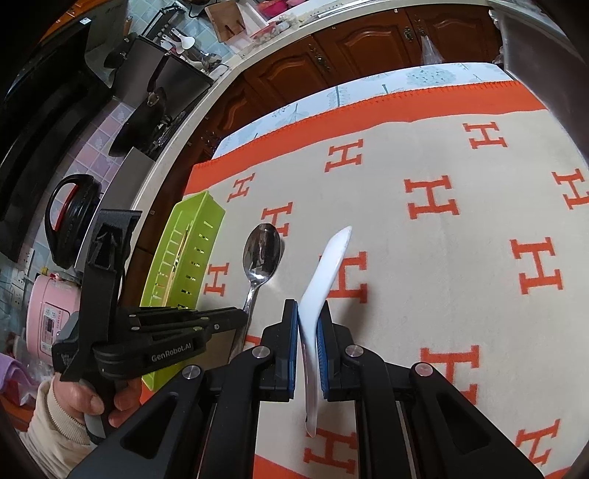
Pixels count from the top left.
### please estimate depth for the spot at column 315, row 217
23 centimetres

### Find which of the spot at column 413, row 260 and the spot at column 234, row 262 lies farther from the camera.
the spot at column 234, row 262

### How far off is the spot at column 483, row 188 from whoever took this picture?
15 centimetres

### Let me know the depth of the spot at column 175, row 136.
49 centimetres

### what is distance of the spot at column 293, row 91 to the camera
81 centimetres

### Is the gap between the camera and the spot at column 399, row 102 smaller than 40 centimetres?
yep

### How far are the spot at column 413, row 260 and the spot at column 293, row 91 from each other?
97 centimetres

